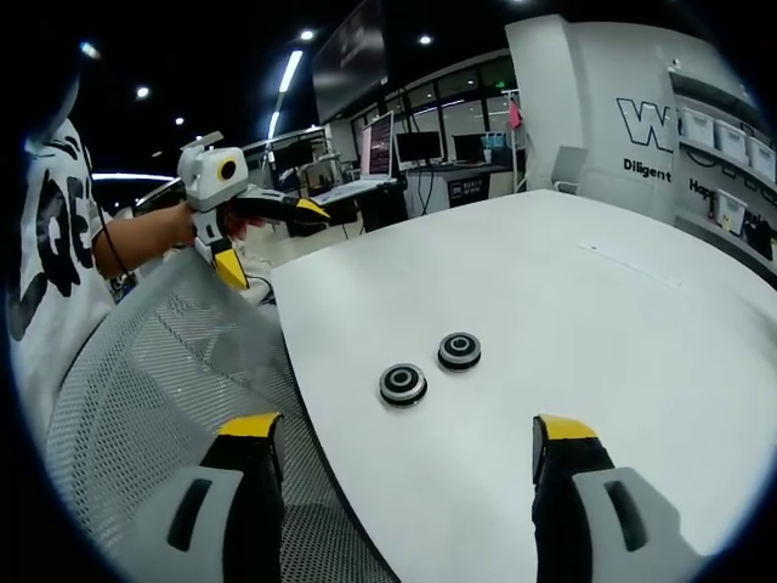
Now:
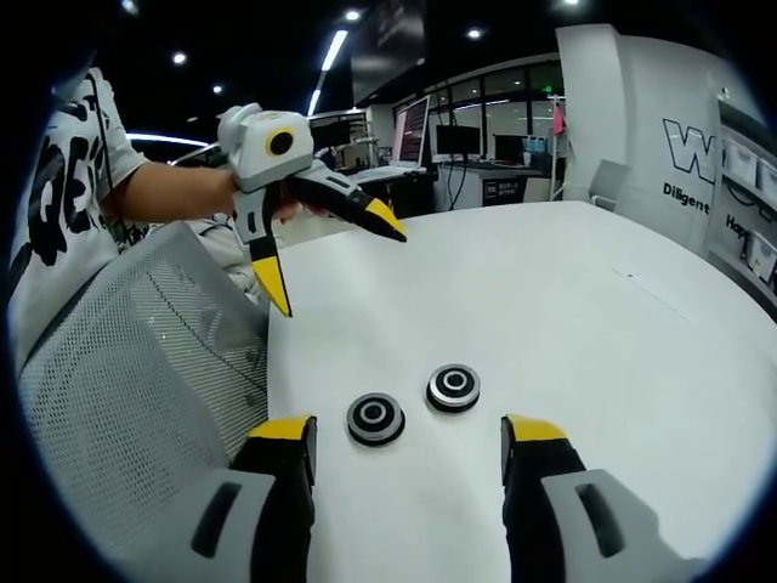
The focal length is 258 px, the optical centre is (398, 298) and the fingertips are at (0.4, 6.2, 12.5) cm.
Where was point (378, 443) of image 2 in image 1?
[407, 402]
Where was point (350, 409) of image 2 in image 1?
[381, 378]
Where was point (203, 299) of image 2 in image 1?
[222, 316]
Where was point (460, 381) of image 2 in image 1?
[464, 344]
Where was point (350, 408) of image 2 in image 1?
[381, 377]
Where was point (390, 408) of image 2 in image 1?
[414, 373]
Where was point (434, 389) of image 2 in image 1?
[443, 352]
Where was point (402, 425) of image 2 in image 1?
[425, 385]
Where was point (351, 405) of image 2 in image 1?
[381, 375]
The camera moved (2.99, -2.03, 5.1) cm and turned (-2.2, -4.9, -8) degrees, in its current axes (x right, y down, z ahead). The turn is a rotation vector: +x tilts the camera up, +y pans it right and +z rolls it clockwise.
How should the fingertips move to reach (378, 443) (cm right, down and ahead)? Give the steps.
In image 1: (407, 402)
Lens distortion: too large to triangulate
Estimated depth ≈ 16.5 cm
Right of the camera ≈ -1.4 cm
Down from the camera ≈ 10.5 cm
Offset = (right, down, depth) - fingertips = (-1.4, 10.5, 16.5) - (0.4, 6.2, 12.5) = (-1.8, 4.3, 4.0) cm
Between the fingers? no
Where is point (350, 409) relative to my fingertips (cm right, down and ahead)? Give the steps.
In image 1: (381, 378)
Lens distortion: too large to triangulate
Estimated depth ≈ 18.3 cm
Right of the camera ≈ -3.7 cm
Down from the camera ≈ 8.6 cm
Offset = (right, down, depth) - fingertips = (-3.7, 8.6, 18.3) - (0.4, 6.2, 12.5) = (-4.1, 2.4, 5.8) cm
Between the fingers? no
